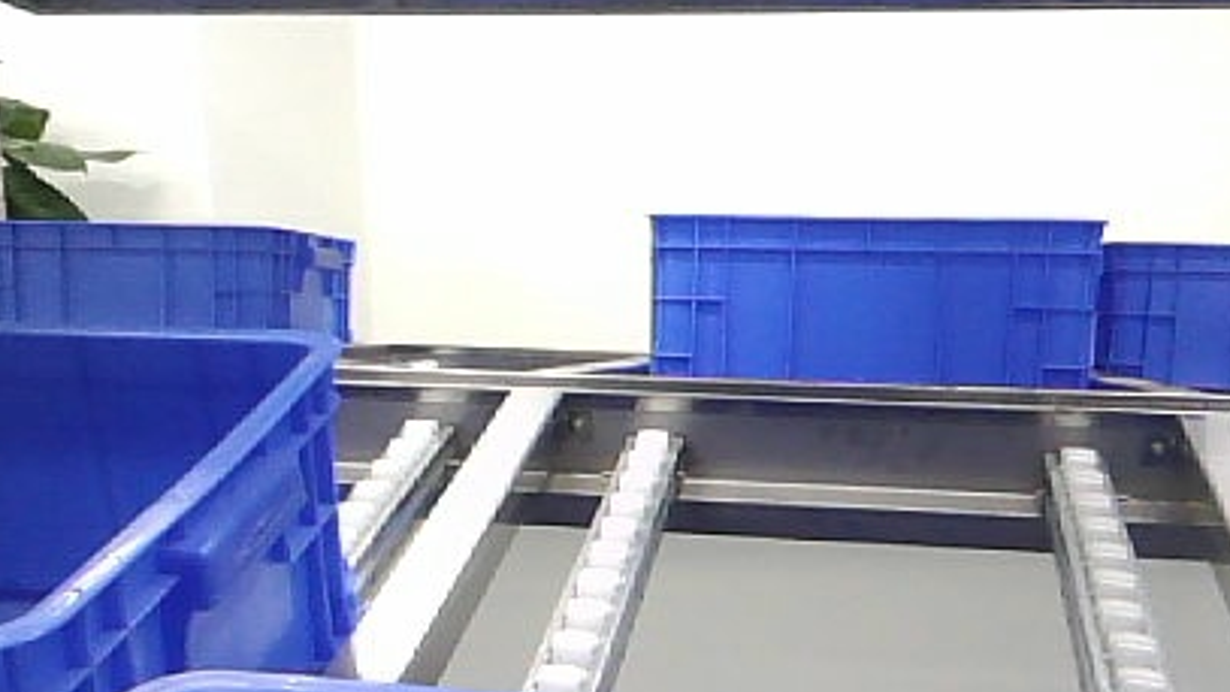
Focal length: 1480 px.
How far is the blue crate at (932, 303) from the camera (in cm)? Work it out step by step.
Actual span ≈ 38.5 cm
Opposite edges: (653, 298), (1091, 304)
Span in pixels = √((1091 - 653)² + (304 - 298)²) = 438 px
Distance from the camera = focal length × actual span / span in pixels = 1480 × 38.5 / 438 = 130.1 cm
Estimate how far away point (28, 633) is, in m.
0.48
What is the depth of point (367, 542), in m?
0.89
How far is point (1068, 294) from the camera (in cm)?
129.6
